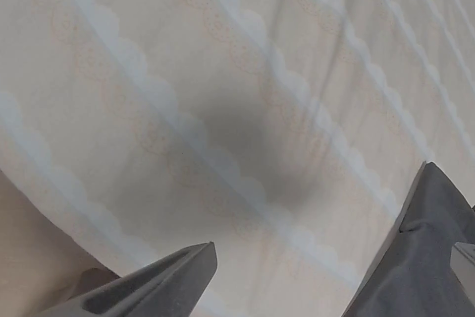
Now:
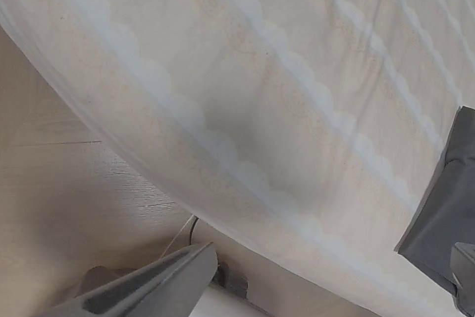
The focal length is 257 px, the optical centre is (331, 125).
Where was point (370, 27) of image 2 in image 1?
[318, 99]
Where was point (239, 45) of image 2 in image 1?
[151, 146]
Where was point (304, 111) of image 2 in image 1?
[229, 210]
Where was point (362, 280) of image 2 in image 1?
out of view
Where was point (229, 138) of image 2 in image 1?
[148, 243]
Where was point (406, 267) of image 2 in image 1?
out of view
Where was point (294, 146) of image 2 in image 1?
[219, 247]
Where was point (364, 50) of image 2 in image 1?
[307, 130]
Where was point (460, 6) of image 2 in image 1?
[441, 50]
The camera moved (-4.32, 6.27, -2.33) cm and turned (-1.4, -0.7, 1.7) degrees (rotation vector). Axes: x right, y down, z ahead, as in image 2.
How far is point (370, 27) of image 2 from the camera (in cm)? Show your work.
Match in image 1: (318, 99)
Lens distortion: too large to triangulate
Depth ≈ 21.8 cm
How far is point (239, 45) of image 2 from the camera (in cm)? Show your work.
Match in image 1: (151, 146)
Lens distortion: too large to triangulate
Depth ≈ 15.5 cm
